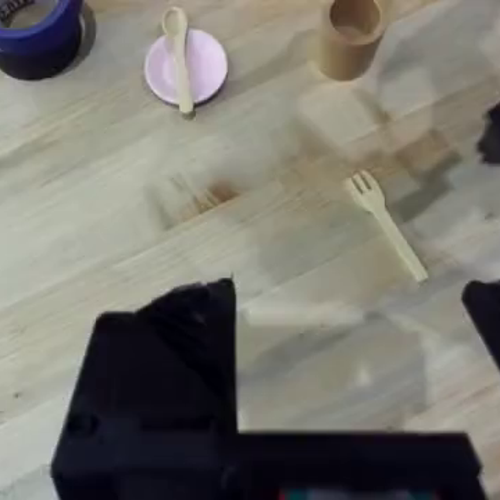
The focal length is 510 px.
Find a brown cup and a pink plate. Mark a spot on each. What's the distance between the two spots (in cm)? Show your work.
Brown cup: pixel (347, 35), depth ≈ 47.1 cm
Pink plate: pixel (202, 70), depth ≈ 48.6 cm
Gap in the image plane ≈ 13.9 cm
Depth gap = 48.6 - 47.1 = 1.5 cm
Straight-line distance = √(gap in the image plane² + depth gap²) = √(13.9² + 1.5²) = 14.0 cm
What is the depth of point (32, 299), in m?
0.453
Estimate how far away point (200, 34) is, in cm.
48.9
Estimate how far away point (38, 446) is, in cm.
42.9
